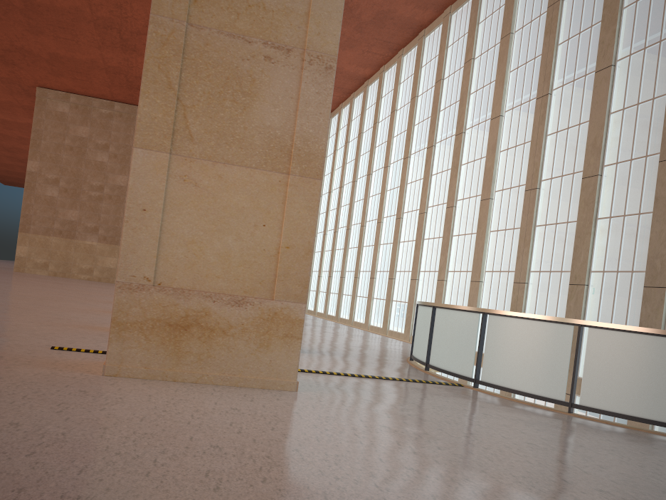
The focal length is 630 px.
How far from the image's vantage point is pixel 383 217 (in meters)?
39.3

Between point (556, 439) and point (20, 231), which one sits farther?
point (20, 231)

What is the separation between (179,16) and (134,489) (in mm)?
7640

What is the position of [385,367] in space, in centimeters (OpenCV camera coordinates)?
(132, 296, 1580)

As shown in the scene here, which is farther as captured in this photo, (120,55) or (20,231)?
(20,231)

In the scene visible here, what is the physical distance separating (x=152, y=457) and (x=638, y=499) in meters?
4.82

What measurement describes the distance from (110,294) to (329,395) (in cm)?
2940

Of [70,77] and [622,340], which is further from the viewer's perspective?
[70,77]

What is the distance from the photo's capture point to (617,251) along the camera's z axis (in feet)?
62.3

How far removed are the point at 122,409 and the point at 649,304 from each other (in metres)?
14.9

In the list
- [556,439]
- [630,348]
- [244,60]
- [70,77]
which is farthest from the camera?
[70,77]

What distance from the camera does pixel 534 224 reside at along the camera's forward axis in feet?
76.4

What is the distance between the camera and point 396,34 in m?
38.1

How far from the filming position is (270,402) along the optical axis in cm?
903

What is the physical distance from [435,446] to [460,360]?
7.03 metres

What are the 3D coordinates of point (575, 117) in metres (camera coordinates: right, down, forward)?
(8.34, -4.51, 22.05)

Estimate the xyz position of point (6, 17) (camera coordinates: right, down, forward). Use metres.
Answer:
(-21.98, -15.58, 43.04)

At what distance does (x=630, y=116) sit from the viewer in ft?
63.7

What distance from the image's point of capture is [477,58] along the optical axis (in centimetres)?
3006

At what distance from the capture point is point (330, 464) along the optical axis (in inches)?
241

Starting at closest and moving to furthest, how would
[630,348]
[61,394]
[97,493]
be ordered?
[97,493]
[61,394]
[630,348]

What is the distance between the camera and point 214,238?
32.9ft

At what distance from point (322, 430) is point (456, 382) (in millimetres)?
7356
